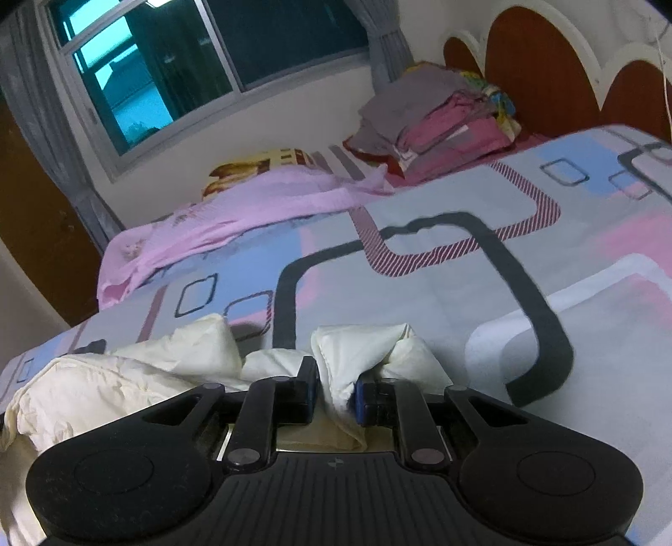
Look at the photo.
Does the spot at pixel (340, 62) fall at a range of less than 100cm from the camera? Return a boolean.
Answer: False
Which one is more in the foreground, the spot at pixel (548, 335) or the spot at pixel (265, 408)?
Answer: The spot at pixel (265, 408)
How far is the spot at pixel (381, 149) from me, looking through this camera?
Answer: ~119.2cm
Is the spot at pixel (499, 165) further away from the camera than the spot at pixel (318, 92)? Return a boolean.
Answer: False
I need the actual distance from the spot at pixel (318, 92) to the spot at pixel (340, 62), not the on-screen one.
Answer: ~21.4cm
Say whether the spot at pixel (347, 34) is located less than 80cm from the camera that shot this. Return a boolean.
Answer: False
